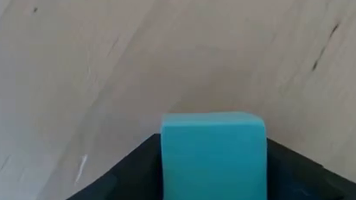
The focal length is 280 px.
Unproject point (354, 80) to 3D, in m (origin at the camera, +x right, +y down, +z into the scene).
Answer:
(0.067, -0.007, 0.104)

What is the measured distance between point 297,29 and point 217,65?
0.109 ft

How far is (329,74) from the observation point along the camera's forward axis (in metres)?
0.104

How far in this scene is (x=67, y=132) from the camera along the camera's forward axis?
0.103 metres

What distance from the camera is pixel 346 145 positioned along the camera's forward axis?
0.345 ft

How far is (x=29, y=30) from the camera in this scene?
0.102 metres

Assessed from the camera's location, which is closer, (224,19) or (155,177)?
(155,177)

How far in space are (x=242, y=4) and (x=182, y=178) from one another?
0.217 ft

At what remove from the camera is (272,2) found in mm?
103

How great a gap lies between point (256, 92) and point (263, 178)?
3.5 centimetres

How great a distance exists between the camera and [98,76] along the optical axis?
103 millimetres

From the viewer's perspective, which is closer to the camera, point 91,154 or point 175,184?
point 175,184

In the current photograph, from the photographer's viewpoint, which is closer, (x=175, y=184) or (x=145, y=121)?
(x=175, y=184)

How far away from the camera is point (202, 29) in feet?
0.337

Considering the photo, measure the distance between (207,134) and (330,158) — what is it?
5.7cm

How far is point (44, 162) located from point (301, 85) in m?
0.100

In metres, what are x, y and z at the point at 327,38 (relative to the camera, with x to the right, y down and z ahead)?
(0.056, -0.023, 0.104)

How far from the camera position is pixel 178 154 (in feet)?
0.266

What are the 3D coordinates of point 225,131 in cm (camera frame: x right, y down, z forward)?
(1.4, 0.9, 8.1)

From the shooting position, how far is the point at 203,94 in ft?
0.340

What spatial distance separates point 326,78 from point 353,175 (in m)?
0.039
